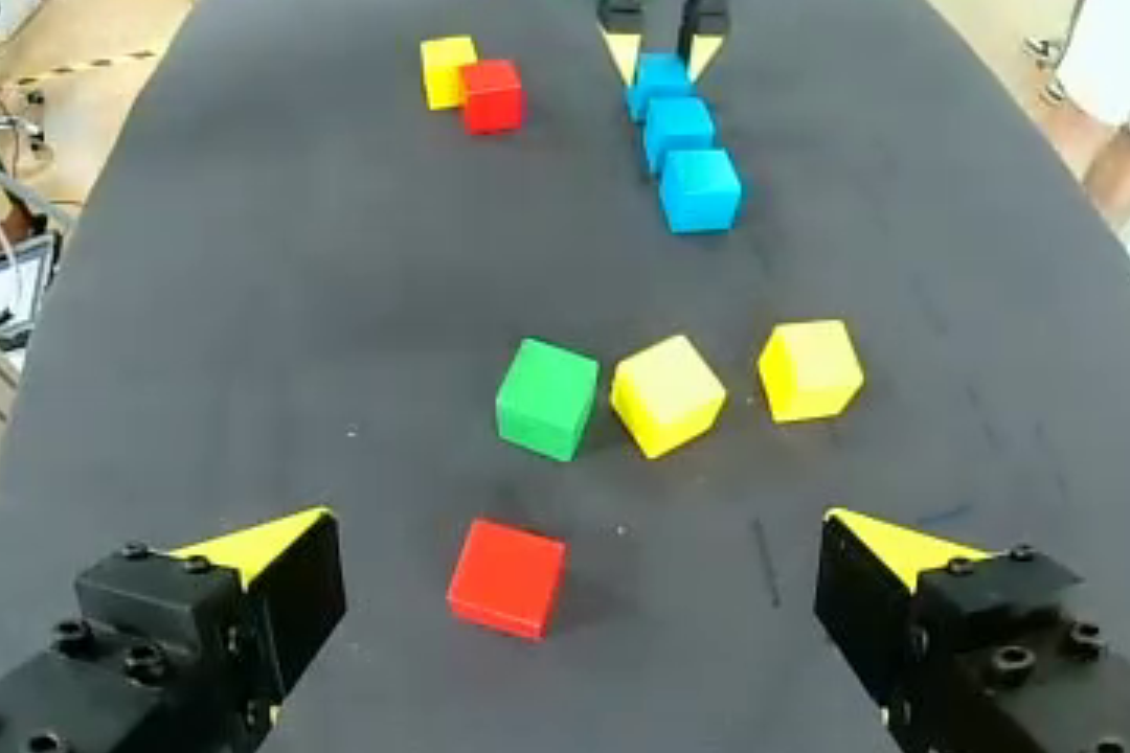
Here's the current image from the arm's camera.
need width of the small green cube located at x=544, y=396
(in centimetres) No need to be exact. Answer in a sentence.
To grasp the small green cube located at x=544, y=396, the gripper must open about 3 centimetres.
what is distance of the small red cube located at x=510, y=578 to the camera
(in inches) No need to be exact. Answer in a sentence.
Looking through the camera, the small red cube located at x=510, y=578 is about 7 inches away.
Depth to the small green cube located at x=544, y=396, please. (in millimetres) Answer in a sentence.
The small green cube located at x=544, y=396 has a depth from the camera of 231 millimetres.
